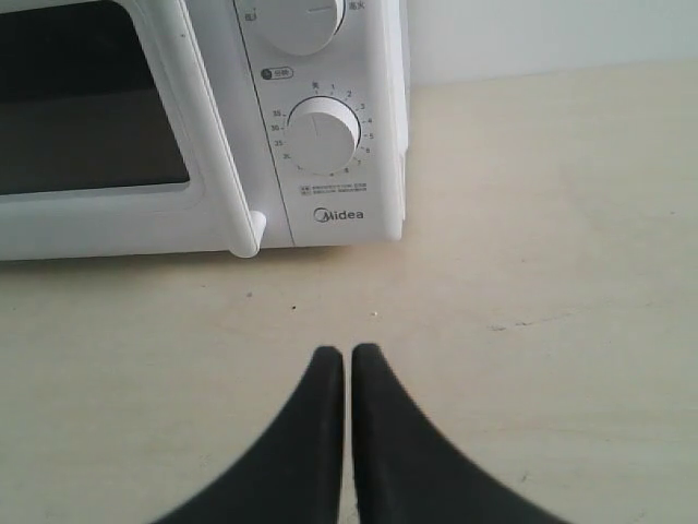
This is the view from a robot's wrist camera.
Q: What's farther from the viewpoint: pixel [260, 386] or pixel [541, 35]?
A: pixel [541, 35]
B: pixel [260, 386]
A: A
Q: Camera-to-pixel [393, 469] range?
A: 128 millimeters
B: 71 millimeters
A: B
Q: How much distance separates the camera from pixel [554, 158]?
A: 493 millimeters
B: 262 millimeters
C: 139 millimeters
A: A
